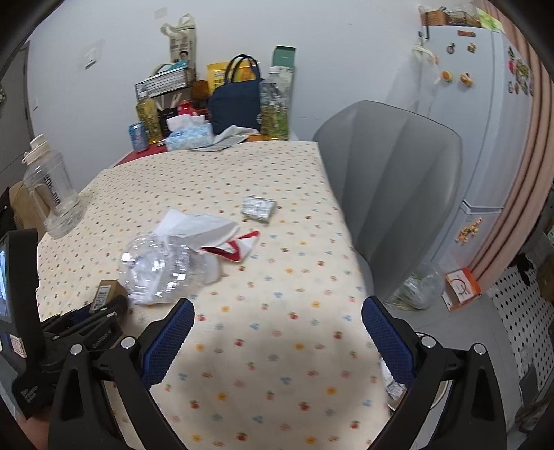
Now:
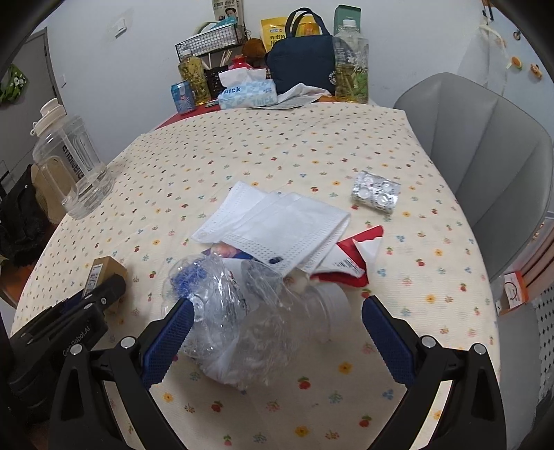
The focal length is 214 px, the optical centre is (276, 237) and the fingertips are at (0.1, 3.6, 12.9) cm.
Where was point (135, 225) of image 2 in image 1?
[105, 240]
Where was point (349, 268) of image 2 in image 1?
[224, 247]
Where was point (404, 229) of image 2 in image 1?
[278, 231]
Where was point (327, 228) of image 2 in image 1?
[220, 232]
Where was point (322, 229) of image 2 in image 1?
[217, 232]
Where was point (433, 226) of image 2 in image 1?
[303, 227]
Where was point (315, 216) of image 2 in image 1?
[213, 224]
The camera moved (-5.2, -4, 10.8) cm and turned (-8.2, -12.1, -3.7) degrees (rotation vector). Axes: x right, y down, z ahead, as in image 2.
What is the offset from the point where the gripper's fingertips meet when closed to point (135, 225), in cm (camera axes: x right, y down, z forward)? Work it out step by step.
In image 1: (105, 240)
Lens distortion: too large to triangulate
Estimated depth ≈ 21.9 cm
Right of the camera ≈ -17.2 cm
Down from the camera ≈ -1.5 cm
From the fingertips = (right, down, depth) - fingertips = (-17.2, -1.5, 21.9) - (0.1, 3.6, 12.9) = (-17.3, -5.1, 9.0) cm
Between the fingers? no
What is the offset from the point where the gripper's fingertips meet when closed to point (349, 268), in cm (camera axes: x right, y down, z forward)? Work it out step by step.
In image 1: (224, 247)
Lens distortion: small
With the camera's turn undone = (224, 247) rotated by (8.2, 12.1, 3.7) degrees = (271, 214)
Shift in x = 271 - 349 = -78 px
Pixels from centre = 271 - 276 = -5 px
Depth = (focal length · move right - pixels from centre · move ahead) / shift = (214 · (-5.2) - (-5) · 10.8) / (-78) = (-1112.8 - (-54)) / (-78) = -1058.8 / (-78) = 13.6 cm
Right of the camera ≈ 4.9 cm
Down from the camera ≈ 2.1 cm
From the fingertips = (right, down, depth) - fingertips = (4.9, 2.1, 13.6) - (0.1, 3.6, 12.9) = (4.8, -1.5, 0.7) cm
Between the fingers? maybe
